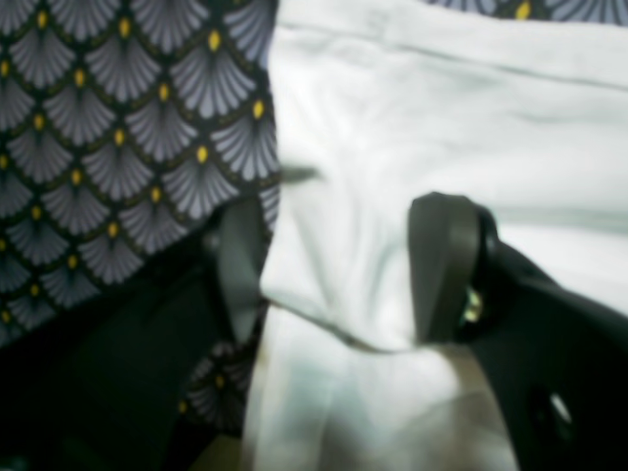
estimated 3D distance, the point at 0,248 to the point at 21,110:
7.0 cm
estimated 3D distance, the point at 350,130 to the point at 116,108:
9.9 cm
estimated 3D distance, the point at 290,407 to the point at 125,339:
8.8 cm
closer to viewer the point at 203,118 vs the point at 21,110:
the point at 203,118
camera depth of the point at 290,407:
13.4 cm
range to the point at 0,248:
18.5 cm
